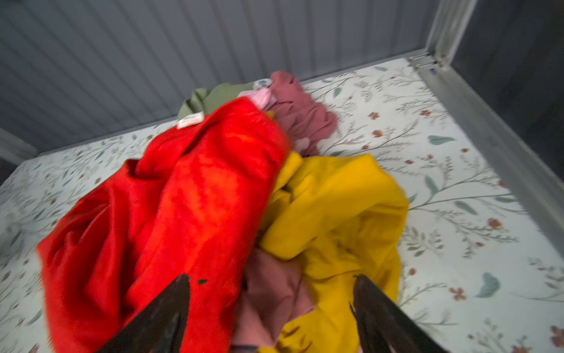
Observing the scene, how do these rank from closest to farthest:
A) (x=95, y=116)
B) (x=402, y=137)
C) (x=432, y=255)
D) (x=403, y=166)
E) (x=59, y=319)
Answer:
(x=59, y=319)
(x=432, y=255)
(x=403, y=166)
(x=402, y=137)
(x=95, y=116)

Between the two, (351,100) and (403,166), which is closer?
(403,166)

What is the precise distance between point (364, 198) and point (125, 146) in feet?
1.858

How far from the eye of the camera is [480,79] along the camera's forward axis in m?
0.350

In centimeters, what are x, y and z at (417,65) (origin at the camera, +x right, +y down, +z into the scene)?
(29.0, -19.8, 39.3)

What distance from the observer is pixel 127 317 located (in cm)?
18.2

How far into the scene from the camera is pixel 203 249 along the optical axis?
0.168 m

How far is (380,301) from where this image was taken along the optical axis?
0.247ft

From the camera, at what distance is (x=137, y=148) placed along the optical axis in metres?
0.489

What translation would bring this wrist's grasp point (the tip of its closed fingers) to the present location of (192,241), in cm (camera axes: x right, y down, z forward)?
(-6.8, 0.7, 8.1)

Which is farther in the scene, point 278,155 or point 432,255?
point 432,255

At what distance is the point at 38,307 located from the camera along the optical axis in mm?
319

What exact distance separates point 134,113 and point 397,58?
67.3cm

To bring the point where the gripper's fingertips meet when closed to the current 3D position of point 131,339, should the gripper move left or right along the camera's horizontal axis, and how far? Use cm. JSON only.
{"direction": "left", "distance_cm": 4.0}

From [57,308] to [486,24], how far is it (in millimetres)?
637

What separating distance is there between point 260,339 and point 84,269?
164 mm

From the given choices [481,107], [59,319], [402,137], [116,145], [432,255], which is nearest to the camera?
[59,319]

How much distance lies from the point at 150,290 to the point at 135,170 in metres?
0.107

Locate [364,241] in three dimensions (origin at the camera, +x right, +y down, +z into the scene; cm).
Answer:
(11.0, 7.6, 23.3)

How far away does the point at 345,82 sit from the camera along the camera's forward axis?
411mm

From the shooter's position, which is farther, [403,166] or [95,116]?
[95,116]

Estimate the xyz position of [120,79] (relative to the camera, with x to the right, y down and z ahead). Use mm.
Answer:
(-363, -209, 478)

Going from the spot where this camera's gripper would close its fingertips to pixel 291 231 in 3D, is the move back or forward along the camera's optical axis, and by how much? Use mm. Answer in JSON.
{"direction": "forward", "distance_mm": 103}

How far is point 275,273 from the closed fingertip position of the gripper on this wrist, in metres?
0.102

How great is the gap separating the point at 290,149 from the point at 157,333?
6.74 inches

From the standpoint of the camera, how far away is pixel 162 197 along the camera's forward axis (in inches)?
7.58

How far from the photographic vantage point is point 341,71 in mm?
455
